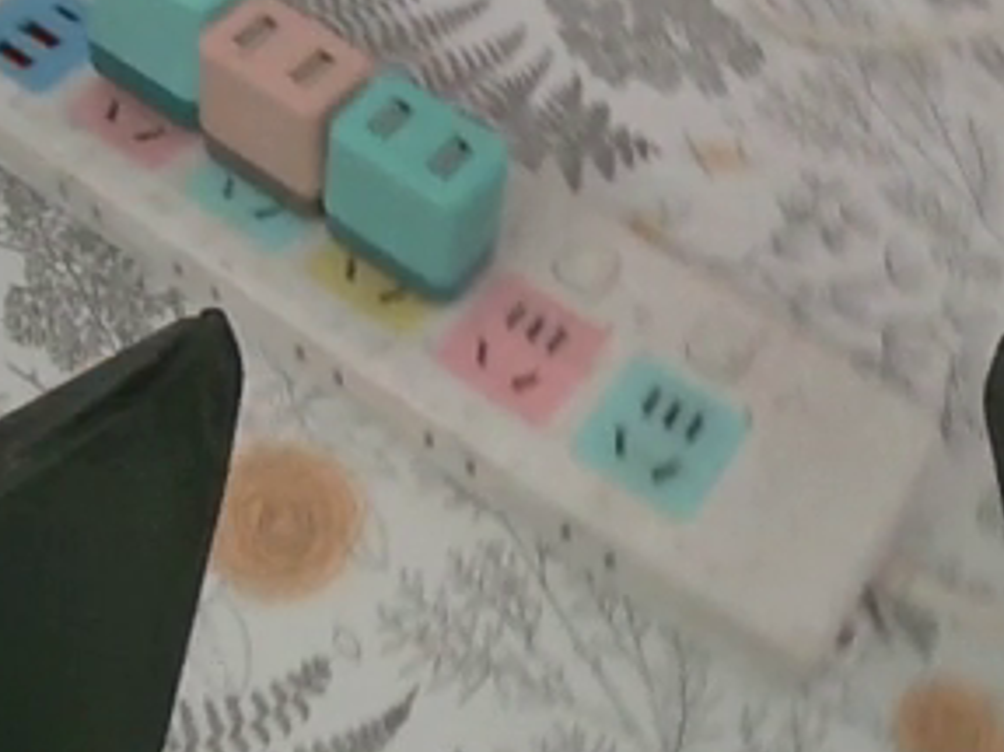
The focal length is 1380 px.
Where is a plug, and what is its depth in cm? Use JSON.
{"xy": [414, 169], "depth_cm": 32.5}
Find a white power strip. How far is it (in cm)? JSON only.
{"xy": [694, 449], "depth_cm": 34.3}
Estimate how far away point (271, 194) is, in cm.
36.3
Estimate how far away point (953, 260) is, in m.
0.427
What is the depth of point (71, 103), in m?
0.378
